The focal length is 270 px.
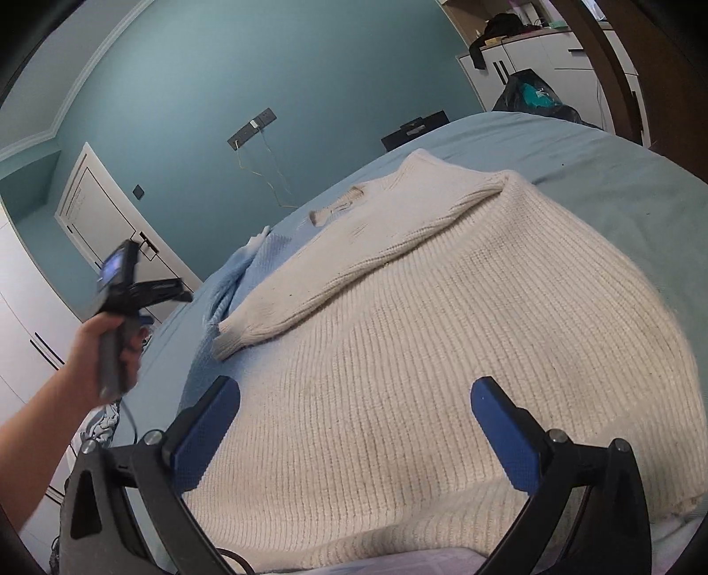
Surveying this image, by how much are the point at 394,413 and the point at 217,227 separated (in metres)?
1.953

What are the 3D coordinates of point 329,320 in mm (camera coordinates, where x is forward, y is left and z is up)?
(319, 27, -24)

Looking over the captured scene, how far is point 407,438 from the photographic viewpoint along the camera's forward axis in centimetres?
17.4

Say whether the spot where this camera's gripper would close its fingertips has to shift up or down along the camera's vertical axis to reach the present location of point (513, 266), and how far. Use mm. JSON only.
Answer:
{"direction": "up", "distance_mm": 67}

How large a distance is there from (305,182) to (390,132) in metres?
0.628

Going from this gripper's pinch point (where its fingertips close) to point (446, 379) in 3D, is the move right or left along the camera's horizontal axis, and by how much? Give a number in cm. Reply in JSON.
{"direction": "right", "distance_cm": 6.8}

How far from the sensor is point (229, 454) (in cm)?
25.1

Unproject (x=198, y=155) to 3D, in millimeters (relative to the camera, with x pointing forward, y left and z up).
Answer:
(1427, 1039, 970)

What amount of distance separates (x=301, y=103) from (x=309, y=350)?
164.0cm

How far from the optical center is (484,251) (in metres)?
0.245

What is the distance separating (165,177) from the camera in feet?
4.802

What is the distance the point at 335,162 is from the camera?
156.1 cm

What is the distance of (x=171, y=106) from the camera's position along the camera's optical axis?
1169mm

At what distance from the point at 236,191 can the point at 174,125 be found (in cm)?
71.4

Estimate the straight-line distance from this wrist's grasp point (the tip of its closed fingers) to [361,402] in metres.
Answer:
0.099

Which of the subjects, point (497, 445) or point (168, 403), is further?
point (168, 403)

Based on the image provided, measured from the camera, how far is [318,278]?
397 mm

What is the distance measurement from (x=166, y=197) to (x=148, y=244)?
47.5 centimetres

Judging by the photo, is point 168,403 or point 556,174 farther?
point 168,403

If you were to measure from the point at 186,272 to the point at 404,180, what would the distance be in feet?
6.749

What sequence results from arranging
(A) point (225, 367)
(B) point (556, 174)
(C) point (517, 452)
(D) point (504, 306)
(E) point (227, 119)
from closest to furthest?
(C) point (517, 452), (D) point (504, 306), (B) point (556, 174), (A) point (225, 367), (E) point (227, 119)

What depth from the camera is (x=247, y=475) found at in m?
0.220

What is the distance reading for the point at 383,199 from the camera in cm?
47.5

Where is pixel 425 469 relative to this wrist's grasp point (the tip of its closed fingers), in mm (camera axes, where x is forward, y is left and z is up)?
(22, -48, -77)

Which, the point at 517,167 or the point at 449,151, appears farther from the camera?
the point at 449,151

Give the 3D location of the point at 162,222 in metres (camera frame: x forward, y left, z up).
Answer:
(1.660, 1.466, 0.599)

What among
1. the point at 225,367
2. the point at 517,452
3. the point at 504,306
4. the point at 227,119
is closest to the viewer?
the point at 517,452
